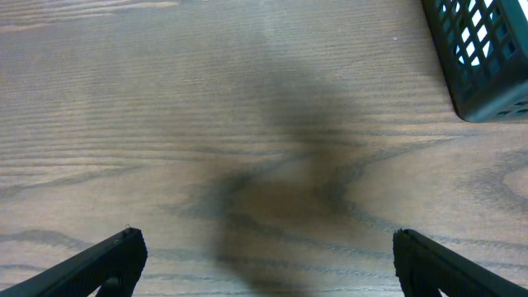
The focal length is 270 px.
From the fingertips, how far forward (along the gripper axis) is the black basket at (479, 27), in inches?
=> 5 in.
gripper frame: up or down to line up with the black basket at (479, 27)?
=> Up.
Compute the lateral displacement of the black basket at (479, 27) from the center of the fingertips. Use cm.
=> 14 cm to the right.
